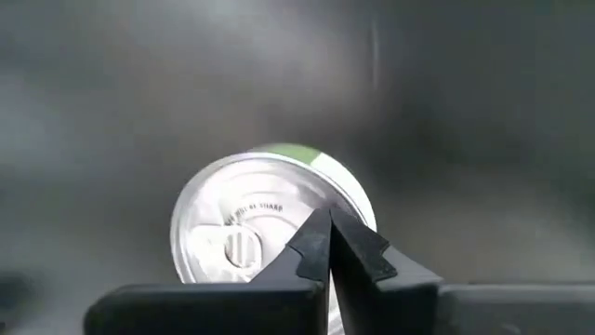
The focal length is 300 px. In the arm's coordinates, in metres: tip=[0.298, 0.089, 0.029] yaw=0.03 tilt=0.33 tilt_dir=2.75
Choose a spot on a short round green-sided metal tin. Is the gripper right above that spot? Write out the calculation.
Short round green-sided metal tin: pixel (270, 223)
Going straight down, the gripper lands at: (348, 192)
Offset right in the image ≈ -0.025 m
Offset up in the image ≈ -0.004 m
Image right, in the arm's axes = (cos(yaw), sin(yaw)) = (cos(0.03), sin(0.03)) = (1.000, 0.030)
Image up, in the arm's axes = (-sin(yaw), cos(yaw)) = (-0.030, 1.000)
Move = offset right × image right + offset up × image up = -0.025 × (1.000, 0.030) + (-0.004) × (-0.030, 1.000) = (-0.025, -0.005) m
New position = tip + move = (0.298, 0.089) + (-0.025, -0.005) = (0.273, 0.084) m
Distance to move = √((-0.025)² + (-0.005)²) = 0.025 m
Lined up (within 0.02 m)? 0.025 ≥ 0.02, so no
